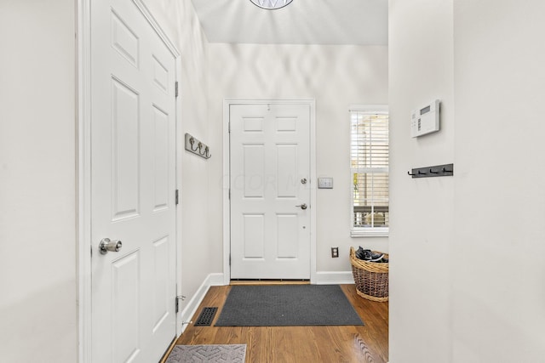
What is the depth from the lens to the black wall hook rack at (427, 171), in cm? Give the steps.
Edges: (406, 172), (453, 169)
Physical span across the view ≈ 19.6 cm
Apparent span = √((453 − 406)² + (172 − 169)²) = 47 px
Focal length ≈ 260 px
Depth = focal length × physical span ÷ apparent span = 260 × 19.6 ÷ 47 = 108.4 cm
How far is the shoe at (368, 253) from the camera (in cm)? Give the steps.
Edges: (355, 251), (384, 260)
Physical span across the view ≈ 32.2 cm
Apparent span = √((384 − 355)² + (260 − 251)²) = 30 px
Depth = focal length × physical span ÷ apparent span = 260 × 32.2 ÷ 30 = 279.1 cm
